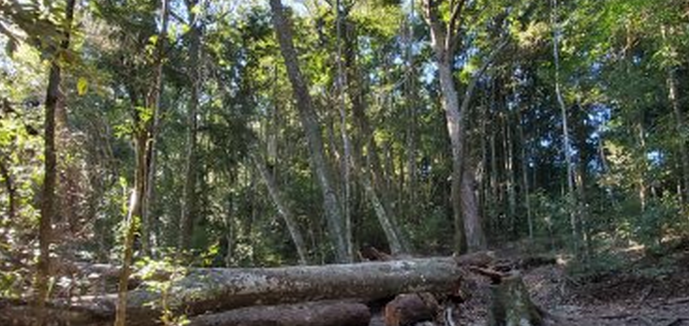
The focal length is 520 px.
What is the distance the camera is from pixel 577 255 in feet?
32.9

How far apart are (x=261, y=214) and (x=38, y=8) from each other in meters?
22.9

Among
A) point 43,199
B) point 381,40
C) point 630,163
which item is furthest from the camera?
point 381,40

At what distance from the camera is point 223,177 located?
2464 cm

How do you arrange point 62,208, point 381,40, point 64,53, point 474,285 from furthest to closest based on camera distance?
point 381,40 → point 474,285 → point 62,208 → point 64,53

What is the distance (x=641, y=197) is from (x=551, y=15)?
642 centimetres

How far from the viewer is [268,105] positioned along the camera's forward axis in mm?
23560

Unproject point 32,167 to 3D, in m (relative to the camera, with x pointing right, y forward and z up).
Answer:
(-2.96, 5.10, -0.05)

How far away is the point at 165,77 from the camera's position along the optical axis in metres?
15.0

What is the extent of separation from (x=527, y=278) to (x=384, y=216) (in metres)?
3.82

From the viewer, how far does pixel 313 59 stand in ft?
55.0

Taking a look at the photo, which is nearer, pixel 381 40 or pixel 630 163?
pixel 630 163

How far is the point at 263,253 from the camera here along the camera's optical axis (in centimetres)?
2092

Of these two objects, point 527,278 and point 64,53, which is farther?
point 527,278

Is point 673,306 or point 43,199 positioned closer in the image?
point 43,199

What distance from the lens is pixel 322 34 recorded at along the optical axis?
16725 millimetres

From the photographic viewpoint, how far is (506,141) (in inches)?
1077

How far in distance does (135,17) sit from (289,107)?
37.3 feet

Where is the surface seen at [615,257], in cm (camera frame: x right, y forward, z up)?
(500, 942, -175)

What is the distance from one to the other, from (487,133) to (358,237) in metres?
9.96

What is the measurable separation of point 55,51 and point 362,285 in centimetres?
624

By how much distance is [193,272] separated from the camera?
616 cm

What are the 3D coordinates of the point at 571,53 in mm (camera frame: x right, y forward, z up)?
(6322, 14403, 3027)
